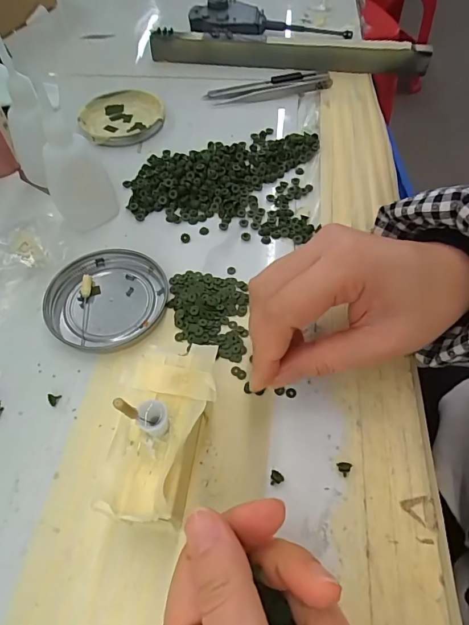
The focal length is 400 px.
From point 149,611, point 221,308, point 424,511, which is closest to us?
point 149,611

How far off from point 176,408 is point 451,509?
259 mm

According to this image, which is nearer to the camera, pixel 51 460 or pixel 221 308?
pixel 51 460

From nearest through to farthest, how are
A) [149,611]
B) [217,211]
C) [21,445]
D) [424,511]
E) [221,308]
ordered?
[149,611] → [424,511] → [21,445] → [221,308] → [217,211]

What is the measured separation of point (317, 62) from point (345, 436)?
1.313 ft

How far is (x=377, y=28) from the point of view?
4.140 ft

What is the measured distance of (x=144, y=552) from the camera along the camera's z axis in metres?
0.192

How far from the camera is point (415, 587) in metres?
0.184

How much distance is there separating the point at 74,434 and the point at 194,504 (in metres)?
0.078

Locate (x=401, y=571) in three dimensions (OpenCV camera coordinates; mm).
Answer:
(77, 120, 188)

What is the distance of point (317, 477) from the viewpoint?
211mm

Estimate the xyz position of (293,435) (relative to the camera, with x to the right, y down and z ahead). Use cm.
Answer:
(3.3, 6.8, 22.4)

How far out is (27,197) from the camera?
337mm

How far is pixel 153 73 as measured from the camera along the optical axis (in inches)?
17.70

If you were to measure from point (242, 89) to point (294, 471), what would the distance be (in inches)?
14.73

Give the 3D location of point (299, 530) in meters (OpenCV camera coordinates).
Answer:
(0.032, 0.107, 0.198)

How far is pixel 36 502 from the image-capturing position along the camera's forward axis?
207 mm

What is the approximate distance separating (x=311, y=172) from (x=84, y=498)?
29.1cm

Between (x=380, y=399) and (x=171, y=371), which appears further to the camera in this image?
(x=380, y=399)

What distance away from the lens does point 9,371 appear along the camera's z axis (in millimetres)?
248

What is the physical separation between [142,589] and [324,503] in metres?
0.094

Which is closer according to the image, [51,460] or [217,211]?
[51,460]

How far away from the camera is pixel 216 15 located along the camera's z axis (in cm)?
46.0
